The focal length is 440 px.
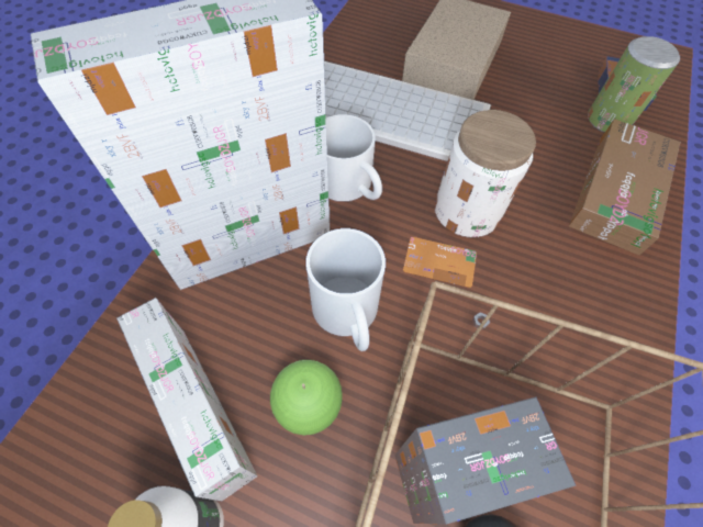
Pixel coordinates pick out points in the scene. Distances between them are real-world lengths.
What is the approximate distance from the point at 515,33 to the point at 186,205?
70.0 centimetres

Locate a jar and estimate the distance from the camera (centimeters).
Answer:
[483, 171], 47.5 centimeters

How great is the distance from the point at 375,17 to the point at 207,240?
0.590 meters

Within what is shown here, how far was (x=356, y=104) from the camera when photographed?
2.230ft

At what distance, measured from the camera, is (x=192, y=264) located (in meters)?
0.501

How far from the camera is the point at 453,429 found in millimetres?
315

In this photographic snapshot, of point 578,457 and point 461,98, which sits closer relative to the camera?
point 578,457

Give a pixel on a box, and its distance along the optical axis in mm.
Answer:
(480, 463), 304 mm

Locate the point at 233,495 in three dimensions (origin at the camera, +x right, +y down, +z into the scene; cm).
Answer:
(-11.3, 22.2, 42.3)

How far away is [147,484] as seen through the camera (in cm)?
42.6

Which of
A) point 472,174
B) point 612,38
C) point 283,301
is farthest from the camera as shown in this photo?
point 612,38

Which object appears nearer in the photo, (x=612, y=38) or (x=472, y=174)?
(x=472, y=174)

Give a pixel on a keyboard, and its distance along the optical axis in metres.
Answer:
(398, 109), 0.674 metres

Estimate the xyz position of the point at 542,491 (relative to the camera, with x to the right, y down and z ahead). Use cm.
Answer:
(12.8, 15.3, 29.7)

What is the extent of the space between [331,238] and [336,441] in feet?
0.680

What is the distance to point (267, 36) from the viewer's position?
32.0cm

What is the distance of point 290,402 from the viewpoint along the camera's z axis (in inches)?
16.04

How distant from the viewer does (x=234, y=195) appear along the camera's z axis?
44.0 centimetres

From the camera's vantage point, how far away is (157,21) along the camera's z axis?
314 millimetres

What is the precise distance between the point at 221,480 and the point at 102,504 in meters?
0.155
